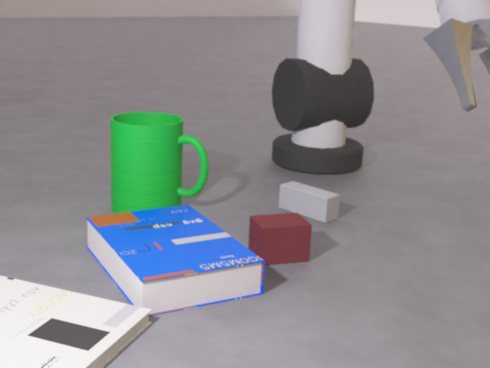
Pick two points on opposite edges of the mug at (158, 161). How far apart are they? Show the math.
True size ≈ 11.4 cm
Edge pixels: (111, 162), (208, 161)
Size in pixels = √((208 - 111)² + (162 - 161)²) = 97 px
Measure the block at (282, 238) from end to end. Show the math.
True size ≈ 6.4 cm
Edge pixels: (249, 240), (310, 237)
Size in pixels = √((310 - 249)² + (240 - 237)²) = 61 px
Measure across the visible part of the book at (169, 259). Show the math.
True size ≈ 14.4 cm
Edge pixels: (104, 268), (250, 250)
Size in pixels = √((250 - 104)² + (268 - 250)²) = 147 px
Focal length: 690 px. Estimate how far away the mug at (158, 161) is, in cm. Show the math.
Depth = focal length × true size / size in pixels = 690 × 11.4 / 97 = 81.1 cm
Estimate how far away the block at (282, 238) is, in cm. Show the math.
Depth = focal length × true size / size in pixels = 690 × 6.4 / 61 = 72.4 cm
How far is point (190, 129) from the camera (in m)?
1.299
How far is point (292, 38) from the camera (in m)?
3.583
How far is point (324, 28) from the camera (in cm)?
100.1
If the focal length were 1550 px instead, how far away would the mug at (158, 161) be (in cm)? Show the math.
Depth = focal length × true size / size in pixels = 1550 × 11.4 / 97 = 182.2 cm
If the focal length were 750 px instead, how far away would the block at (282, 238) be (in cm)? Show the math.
Depth = focal length × true size / size in pixels = 750 × 6.4 / 61 = 78.7 cm
